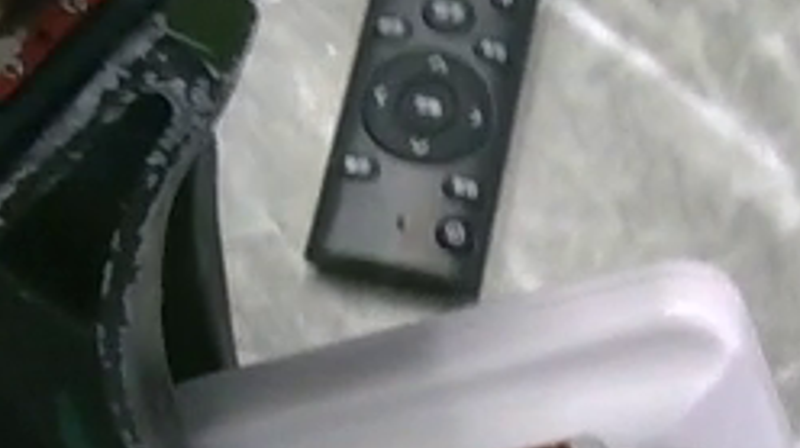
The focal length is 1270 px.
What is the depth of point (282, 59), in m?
0.303
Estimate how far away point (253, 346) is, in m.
0.282
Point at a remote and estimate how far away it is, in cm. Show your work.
Pixel: (404, 217)
Edges: (362, 40), (523, 75)
Size in pixels = sqrt((523 - 362)**2 + (75 - 40)**2) = 165 px
True size ~ 3.8 cm
Distance from the camera = focal length * true size / size in pixels = 1270 * 3.8 / 165 = 29.2 cm
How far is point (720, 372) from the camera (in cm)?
17.0
